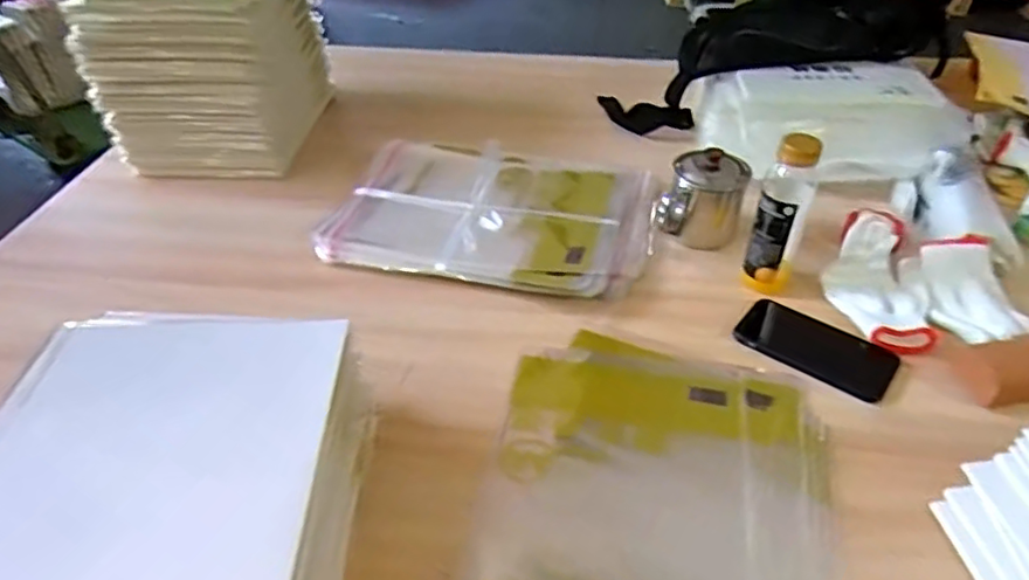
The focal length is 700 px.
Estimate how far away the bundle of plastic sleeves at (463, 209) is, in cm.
87.3
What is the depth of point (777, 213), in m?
0.713
